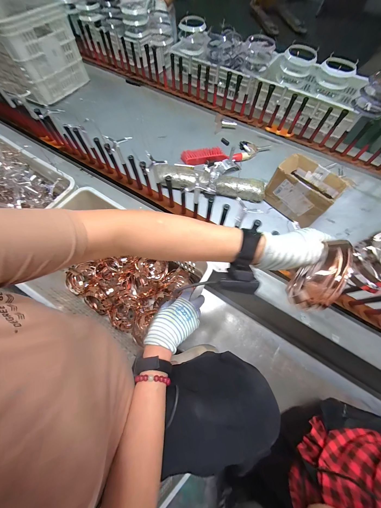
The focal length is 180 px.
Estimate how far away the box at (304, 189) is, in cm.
65.4
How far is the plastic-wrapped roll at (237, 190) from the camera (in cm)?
71.0
